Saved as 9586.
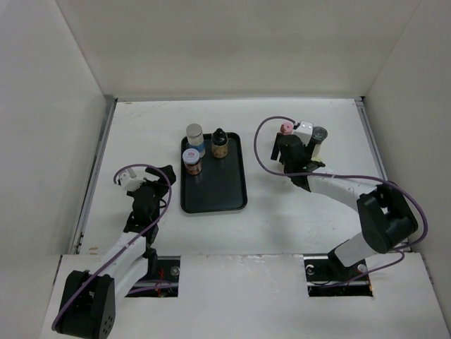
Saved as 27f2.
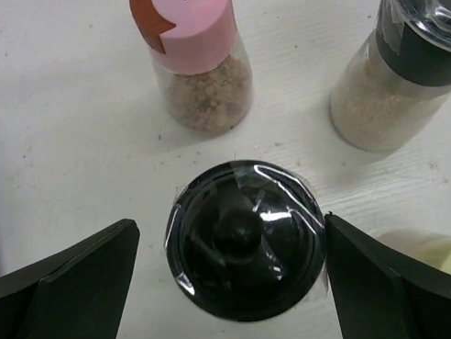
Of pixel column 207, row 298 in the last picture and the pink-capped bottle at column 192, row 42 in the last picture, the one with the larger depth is the pink-capped bottle at column 192, row 42 in the last picture.
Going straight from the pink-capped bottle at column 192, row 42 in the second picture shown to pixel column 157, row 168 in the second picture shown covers 4.5 in.
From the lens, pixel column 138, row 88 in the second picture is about 10.9 in away.
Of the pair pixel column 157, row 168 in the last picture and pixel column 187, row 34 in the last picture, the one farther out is pixel column 157, row 168 in the last picture.
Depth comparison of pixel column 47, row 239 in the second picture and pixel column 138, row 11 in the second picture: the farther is pixel column 47, row 239 in the second picture.
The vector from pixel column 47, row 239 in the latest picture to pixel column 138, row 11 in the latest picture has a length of 6.8 in.
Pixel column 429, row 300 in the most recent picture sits 2.5 in from the camera.
